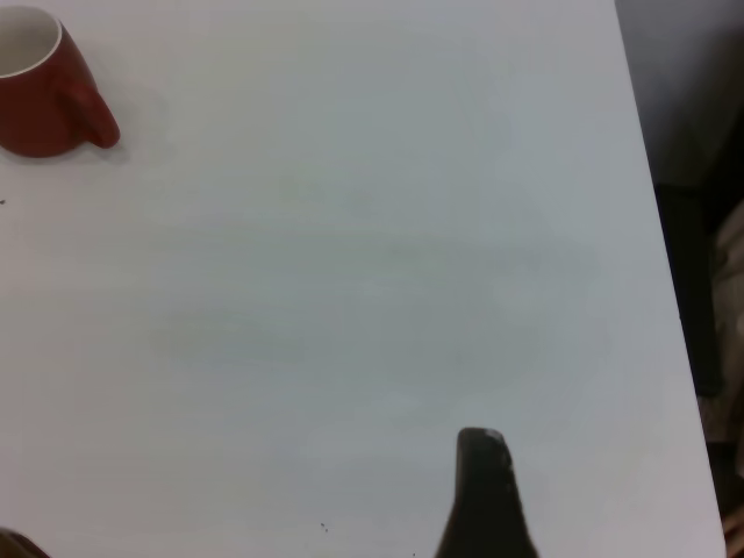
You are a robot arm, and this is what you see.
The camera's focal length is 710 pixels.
- Pulling the handle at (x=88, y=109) to centre it in the picture: is the trailing edge its right or left side? Answer in JSON.
- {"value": "left"}
- If the handle were slid sideways to the nearer side edge of the photo, which edge would it reach, right or left? Answer in JSON.
- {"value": "left"}
- To centre the red cup in the frame, would a left or right pan of the camera help? Answer in JSON.
- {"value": "left"}
